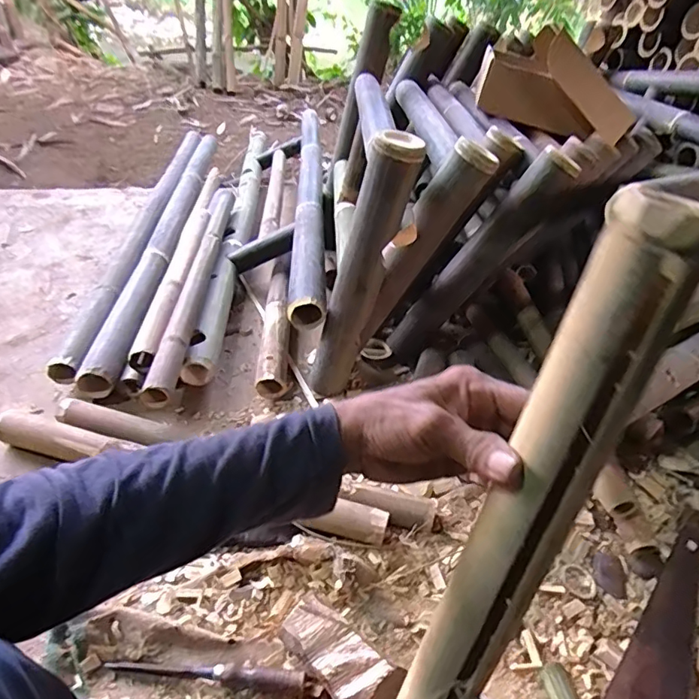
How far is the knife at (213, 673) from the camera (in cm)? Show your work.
Edges: (105, 663), (304, 686)
Physical span across the line of sight ≈ 24.1 cm
Span in the image = sqrt((304 - 105)^2 + (686 - 663)^2) = 200 px
Focal length ≈ 510 px
Depth = focal length * physical span / span in the image = 510 * 24.1 / 200 = 61.5 cm
